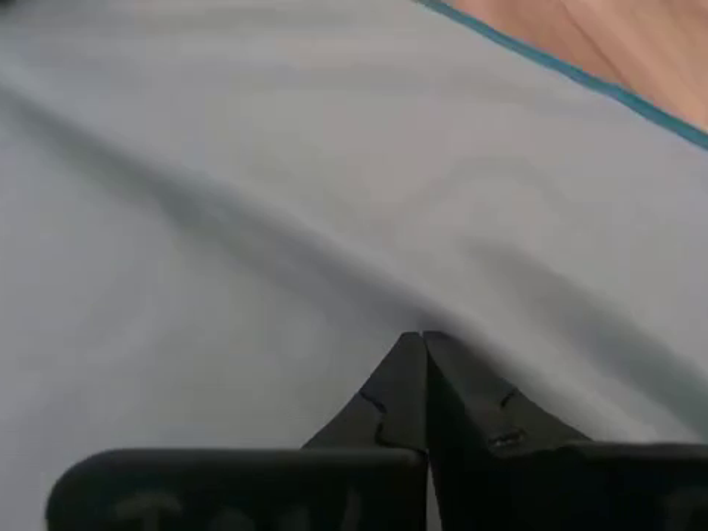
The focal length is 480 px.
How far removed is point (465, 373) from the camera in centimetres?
8.1

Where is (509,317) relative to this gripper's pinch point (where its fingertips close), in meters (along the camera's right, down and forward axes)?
(0.031, -0.004, 0.031)

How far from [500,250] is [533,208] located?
0.067 feet

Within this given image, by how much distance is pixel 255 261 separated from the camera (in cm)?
14.5

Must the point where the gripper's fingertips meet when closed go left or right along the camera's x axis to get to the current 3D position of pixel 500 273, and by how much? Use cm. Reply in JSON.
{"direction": "right", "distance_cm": 3.0}

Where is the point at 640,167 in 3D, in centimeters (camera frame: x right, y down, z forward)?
(9.8, -3.4, 15.9)

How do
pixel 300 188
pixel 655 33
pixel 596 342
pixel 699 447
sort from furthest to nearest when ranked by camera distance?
pixel 655 33 > pixel 300 188 > pixel 596 342 > pixel 699 447

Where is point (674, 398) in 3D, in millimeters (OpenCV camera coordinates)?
(91, 38, 131)

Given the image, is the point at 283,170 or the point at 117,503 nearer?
the point at 117,503

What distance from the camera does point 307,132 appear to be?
0.171m

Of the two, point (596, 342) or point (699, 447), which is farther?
point (596, 342)

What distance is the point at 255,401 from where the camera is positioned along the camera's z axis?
4.78 inches

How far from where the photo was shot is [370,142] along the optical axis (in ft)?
0.558

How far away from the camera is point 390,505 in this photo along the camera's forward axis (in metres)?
0.035

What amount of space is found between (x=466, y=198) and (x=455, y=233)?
1.5 centimetres

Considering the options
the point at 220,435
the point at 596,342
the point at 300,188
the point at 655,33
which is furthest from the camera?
the point at 655,33

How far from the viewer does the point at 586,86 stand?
17.6 cm

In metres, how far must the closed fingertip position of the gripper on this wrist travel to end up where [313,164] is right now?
0.082

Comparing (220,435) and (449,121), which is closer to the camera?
(220,435)

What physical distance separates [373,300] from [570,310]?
0.059 metres

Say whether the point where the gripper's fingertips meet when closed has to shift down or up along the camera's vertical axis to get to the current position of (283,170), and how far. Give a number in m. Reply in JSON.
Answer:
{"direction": "up", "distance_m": 0.051}

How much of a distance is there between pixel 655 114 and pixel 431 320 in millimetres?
114

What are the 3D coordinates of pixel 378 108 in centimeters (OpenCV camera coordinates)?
(0.9, -5.8, 17.7)

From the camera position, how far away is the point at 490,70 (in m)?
0.184

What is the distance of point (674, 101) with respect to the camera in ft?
0.545

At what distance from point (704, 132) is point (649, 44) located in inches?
1.84

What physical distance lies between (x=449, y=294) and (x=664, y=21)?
0.505 feet
